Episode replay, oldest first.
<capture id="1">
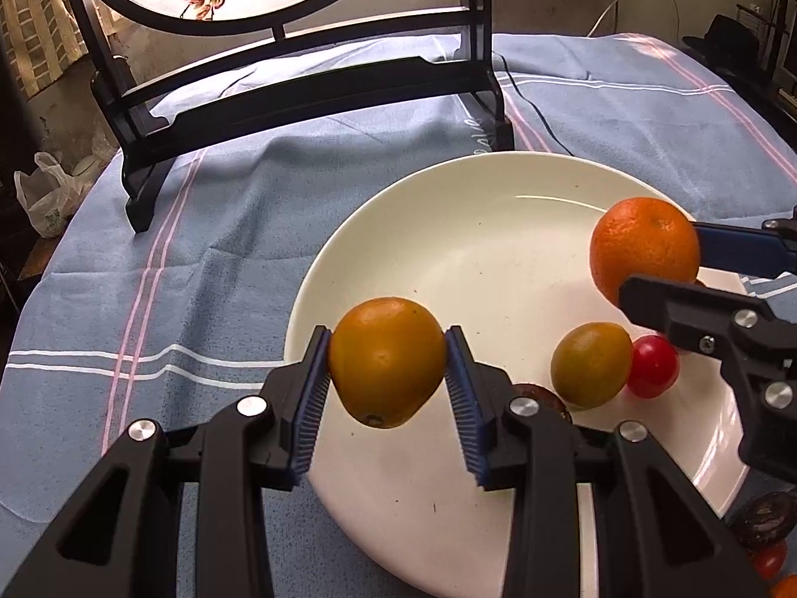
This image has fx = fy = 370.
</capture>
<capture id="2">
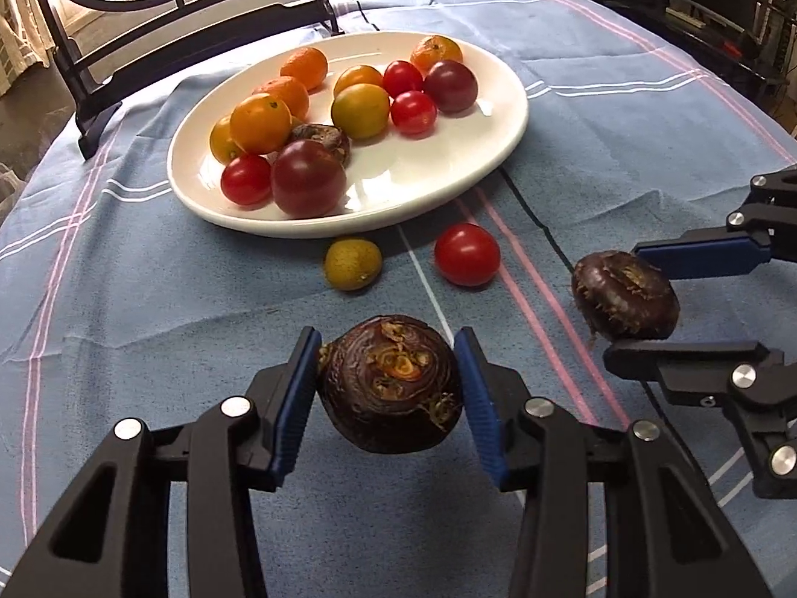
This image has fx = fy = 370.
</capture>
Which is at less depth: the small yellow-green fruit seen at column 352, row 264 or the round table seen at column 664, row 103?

the small yellow-green fruit

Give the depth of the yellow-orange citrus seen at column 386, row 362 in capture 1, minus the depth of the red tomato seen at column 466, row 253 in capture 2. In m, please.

-0.061 m

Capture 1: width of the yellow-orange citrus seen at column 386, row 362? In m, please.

approx. 0.038 m

